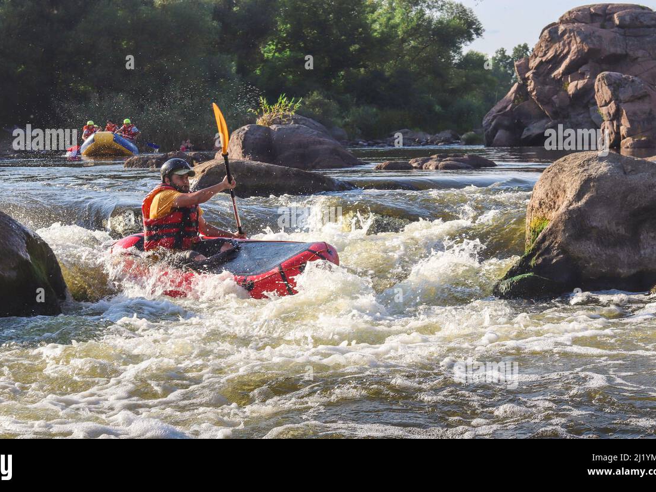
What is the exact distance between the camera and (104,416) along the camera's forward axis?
4.43 metres

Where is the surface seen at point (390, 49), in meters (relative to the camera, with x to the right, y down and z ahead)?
(3.92, -12.44, 51.10)

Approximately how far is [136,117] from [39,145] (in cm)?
469

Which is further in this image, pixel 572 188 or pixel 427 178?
pixel 427 178

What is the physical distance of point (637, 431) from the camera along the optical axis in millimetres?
4052

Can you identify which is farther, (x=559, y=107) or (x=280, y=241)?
(x=559, y=107)

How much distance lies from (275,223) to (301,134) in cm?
805

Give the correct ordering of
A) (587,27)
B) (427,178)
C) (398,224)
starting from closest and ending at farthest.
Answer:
(398,224), (427,178), (587,27)

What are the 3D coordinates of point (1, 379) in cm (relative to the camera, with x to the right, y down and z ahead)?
(-207, 85, 507)

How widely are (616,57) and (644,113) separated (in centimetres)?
756

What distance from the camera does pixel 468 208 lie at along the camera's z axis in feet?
36.6

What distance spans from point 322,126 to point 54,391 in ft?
59.6

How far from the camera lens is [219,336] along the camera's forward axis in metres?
6.17

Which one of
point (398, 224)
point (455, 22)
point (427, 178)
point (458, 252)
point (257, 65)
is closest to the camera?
point (458, 252)

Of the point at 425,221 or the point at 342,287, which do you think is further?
the point at 425,221

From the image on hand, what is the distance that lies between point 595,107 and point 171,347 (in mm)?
29987

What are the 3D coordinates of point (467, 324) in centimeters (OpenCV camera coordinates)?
(111, 63, 649)

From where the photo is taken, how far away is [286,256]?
744 centimetres

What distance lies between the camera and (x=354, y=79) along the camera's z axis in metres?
46.1

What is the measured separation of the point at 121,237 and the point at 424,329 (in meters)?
5.09

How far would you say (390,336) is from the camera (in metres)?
6.14

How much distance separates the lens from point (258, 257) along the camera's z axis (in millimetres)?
7604

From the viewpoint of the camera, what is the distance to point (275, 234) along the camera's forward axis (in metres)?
10.0
